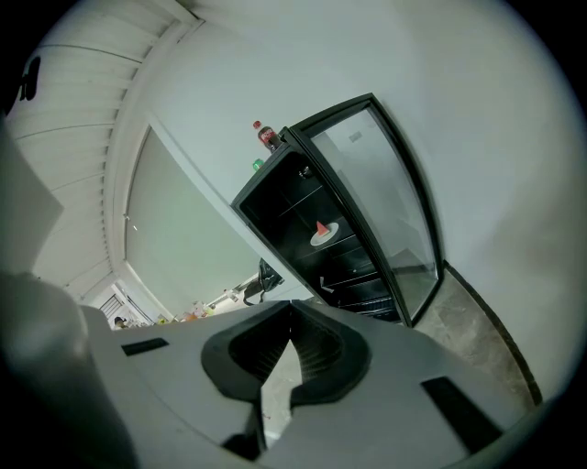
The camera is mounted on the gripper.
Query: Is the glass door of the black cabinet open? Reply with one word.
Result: Yes
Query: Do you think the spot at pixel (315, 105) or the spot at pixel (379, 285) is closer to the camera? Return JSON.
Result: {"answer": "spot at pixel (315, 105)"}
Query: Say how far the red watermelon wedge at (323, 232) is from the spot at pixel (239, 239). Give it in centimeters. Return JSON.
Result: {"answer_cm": 85.0}
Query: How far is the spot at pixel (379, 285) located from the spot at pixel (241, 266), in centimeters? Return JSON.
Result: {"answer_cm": 126.7}
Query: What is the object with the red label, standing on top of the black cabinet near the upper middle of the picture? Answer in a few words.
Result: A bottle of dark soda
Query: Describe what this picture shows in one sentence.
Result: A wide-angle view past a gripper's dark jaws shows an open black glass-door fridge against a pale wall, with a red wedge on a white plate inside and bottles on top.
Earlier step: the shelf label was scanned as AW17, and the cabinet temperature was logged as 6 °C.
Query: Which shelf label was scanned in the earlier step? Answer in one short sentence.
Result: The scanned shelf label was AW17.
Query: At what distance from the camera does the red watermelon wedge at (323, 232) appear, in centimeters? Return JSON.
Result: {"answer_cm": 66.4}
